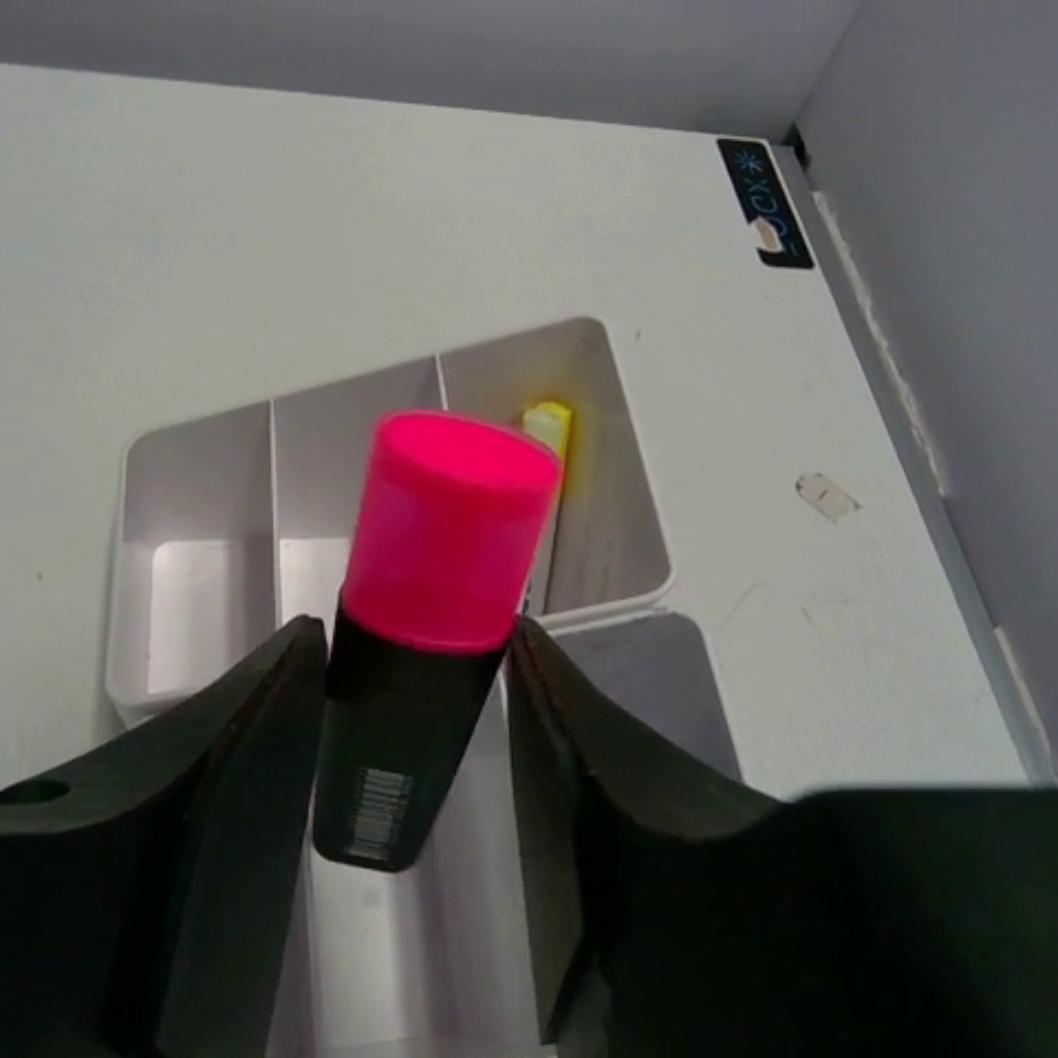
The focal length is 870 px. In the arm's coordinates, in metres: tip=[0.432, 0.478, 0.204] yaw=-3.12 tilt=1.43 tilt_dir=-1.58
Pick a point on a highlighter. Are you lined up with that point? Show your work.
Highlighter: pixel (457, 494)
Going straight down, the gripper lands at: (413, 638)
Offset right in the image: about -0.001 m
Offset up in the image: about 0.005 m
Image right, in the arm's axes = (cos(yaw), sin(yaw)) = (cos(-3.12), sin(-3.12)) = (-1.000, -0.022)
Image up, in the arm's axes = (-sin(yaw), cos(yaw)) = (0.022, -1.000)
Move = offset right * image right + offset up * image up = -0.001 * (-1.000, -0.022) + 0.005 * (0.022, -1.000) = (0.001, -0.005) m
Goal = tip + move = (0.432, 0.478) + (0.001, -0.005) = (0.433, 0.473) m
Distance to move = sqrt(0.001^2 + (-0.005)^2) = 0.005 m
Lined up (within 0.02 m)? 0.005 < 0.02, so yes
